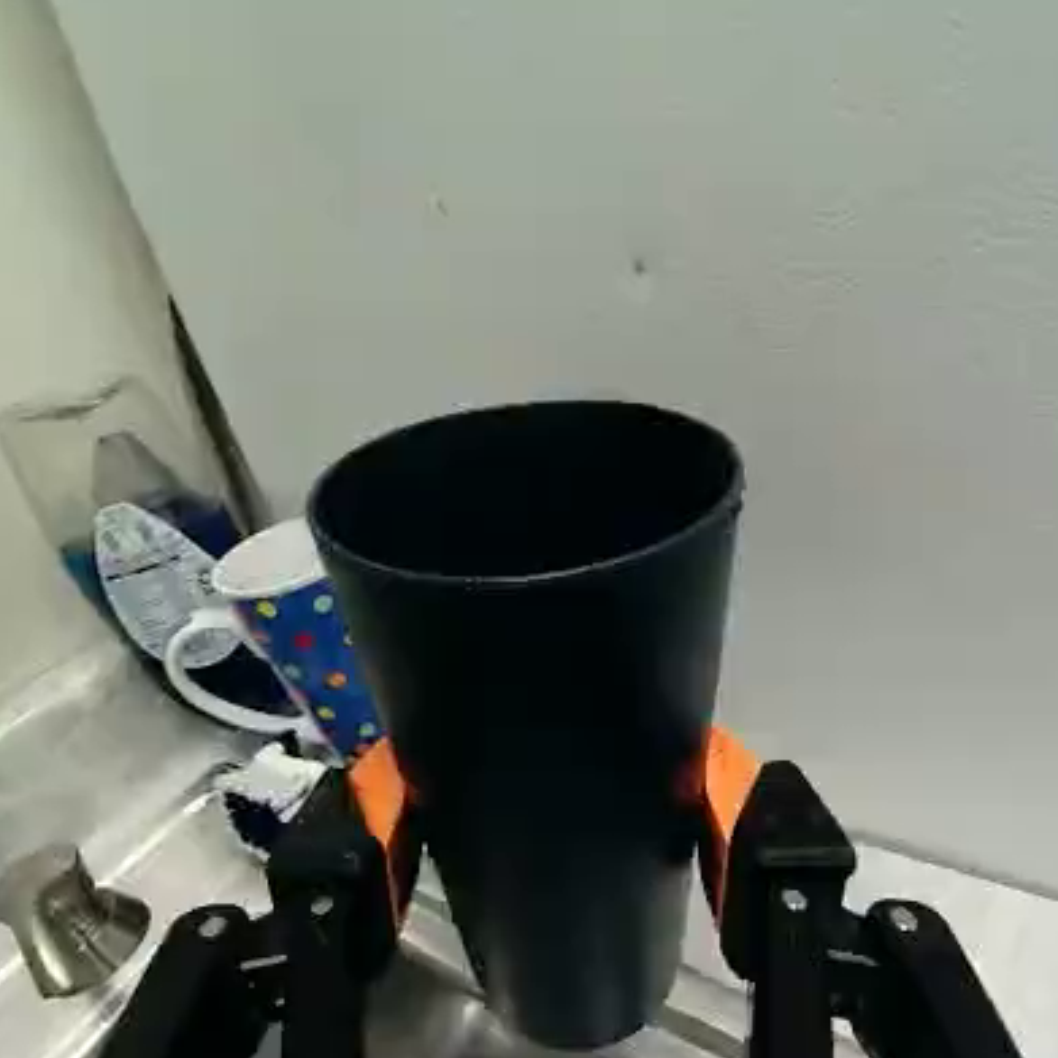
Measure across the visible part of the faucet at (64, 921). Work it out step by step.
True size ~ 7.3 cm
Endpoints: (8, 865), (114, 970)
Size in pixels = sqrt((114 - 8)**2 + (970 - 865)**2) = 149 px
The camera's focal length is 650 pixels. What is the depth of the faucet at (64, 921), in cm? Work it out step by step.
Depth = focal length * true size / size in pixels = 650 * 7.3 / 149 = 31.8 cm
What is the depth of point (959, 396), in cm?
19.9
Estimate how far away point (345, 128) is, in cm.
25.2
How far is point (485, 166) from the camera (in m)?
0.23
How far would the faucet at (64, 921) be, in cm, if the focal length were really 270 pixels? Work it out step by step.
Depth = focal length * true size / size in pixels = 270 * 7.3 / 149 = 13.2 cm
